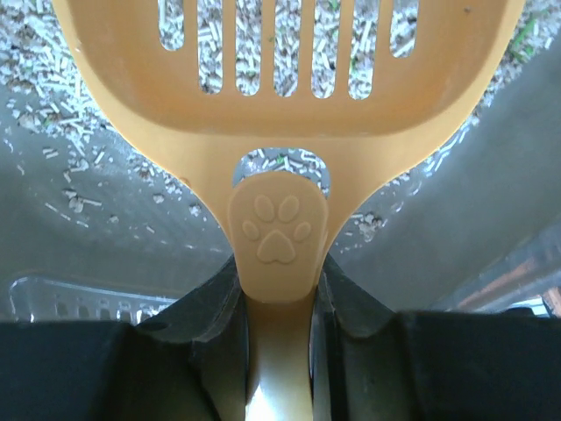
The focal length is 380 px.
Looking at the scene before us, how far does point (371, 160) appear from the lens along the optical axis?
8.7cm

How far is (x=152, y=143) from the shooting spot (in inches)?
3.36

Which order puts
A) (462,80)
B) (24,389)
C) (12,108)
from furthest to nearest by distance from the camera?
(12,108) → (462,80) → (24,389)

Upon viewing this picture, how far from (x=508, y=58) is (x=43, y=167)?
22.8 cm

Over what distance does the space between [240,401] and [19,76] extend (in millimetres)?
156

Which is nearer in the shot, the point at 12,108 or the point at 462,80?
the point at 462,80

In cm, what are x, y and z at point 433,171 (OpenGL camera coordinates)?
(8.4, 2.2, -20.6)

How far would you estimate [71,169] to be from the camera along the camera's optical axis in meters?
0.201

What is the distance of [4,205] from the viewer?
190 mm

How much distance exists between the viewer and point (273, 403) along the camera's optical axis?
10.8 centimetres

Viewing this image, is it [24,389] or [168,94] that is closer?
[24,389]

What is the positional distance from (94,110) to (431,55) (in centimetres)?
14.6

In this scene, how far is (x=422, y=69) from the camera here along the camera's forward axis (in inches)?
3.68

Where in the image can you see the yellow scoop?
(280, 106)

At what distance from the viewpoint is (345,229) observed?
25.2 cm

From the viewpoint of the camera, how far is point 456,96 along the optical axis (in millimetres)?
83

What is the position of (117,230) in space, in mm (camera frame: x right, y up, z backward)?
(-107, -13, -247)

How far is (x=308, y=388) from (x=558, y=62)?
16.4 centimetres
